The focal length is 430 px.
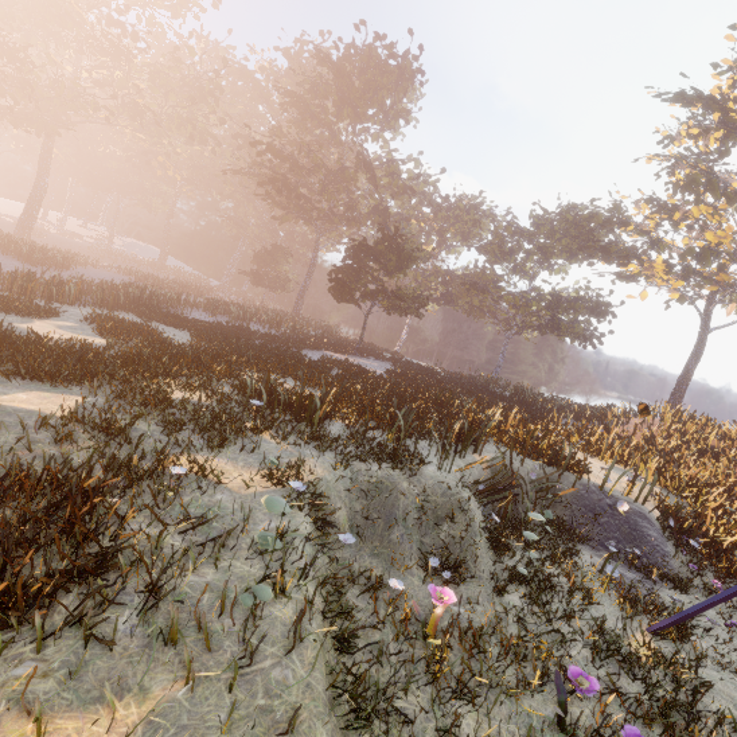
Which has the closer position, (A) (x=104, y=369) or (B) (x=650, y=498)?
(A) (x=104, y=369)

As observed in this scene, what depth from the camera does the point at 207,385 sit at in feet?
36.1

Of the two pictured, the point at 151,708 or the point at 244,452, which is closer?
the point at 151,708

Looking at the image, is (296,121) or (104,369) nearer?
(104,369)

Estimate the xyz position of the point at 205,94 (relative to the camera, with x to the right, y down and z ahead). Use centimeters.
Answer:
(-1641, -2752, 4197)

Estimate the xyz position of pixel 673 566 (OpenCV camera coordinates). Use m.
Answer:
(7.28, 4.72, 10.57)

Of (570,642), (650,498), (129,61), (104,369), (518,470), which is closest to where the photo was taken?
(570,642)

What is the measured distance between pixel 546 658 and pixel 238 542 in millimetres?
4672

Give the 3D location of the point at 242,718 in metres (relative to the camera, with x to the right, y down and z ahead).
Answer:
(-0.88, 2.44, 3.09)

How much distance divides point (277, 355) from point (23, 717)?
1677 centimetres

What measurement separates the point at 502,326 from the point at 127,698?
49440 mm

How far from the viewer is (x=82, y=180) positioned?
5950cm

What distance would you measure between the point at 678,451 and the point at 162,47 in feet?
248

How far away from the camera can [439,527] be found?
27.8 ft

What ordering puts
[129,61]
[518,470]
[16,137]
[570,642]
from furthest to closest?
1. [16,137]
2. [129,61]
3. [518,470]
4. [570,642]

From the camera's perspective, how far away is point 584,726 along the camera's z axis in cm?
532

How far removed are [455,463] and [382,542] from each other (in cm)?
358

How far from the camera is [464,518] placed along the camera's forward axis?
8543 mm

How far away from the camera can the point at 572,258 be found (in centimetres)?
3997

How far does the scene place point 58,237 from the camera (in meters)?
55.2

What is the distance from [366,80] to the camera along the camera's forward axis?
36.6 meters

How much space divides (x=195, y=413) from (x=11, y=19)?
3979 centimetres

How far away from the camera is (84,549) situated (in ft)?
13.8
